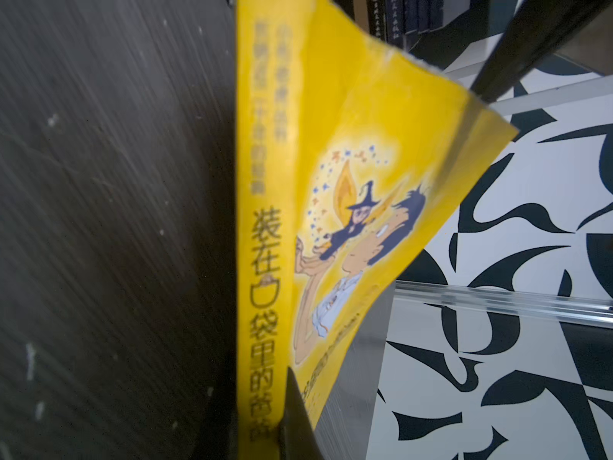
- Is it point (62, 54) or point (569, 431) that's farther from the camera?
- Point (569, 431)
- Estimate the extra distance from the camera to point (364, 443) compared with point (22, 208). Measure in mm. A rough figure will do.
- 333 millimeters
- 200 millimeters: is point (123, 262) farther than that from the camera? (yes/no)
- No
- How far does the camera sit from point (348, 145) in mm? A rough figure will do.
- 78 millimeters
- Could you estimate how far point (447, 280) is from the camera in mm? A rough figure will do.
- 683 millimeters
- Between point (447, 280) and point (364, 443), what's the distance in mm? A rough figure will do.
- 426 millimeters
